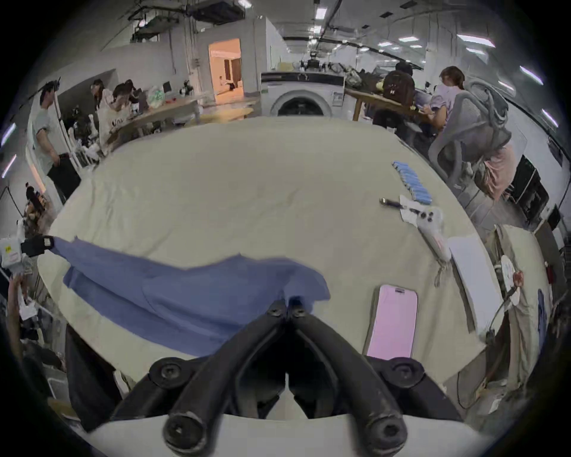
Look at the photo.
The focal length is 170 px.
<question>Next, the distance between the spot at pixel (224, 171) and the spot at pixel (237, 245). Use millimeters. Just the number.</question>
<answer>247</answer>
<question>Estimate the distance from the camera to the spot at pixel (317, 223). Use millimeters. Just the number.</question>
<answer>309</answer>
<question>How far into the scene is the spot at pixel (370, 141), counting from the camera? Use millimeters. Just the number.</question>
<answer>605</answer>
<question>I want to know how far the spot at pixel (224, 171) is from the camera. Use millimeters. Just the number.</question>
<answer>423</answer>
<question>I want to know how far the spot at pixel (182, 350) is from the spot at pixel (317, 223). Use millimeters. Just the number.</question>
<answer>300</answer>
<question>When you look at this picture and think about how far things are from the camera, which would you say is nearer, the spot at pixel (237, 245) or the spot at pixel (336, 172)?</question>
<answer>spot at pixel (237, 245)</answer>
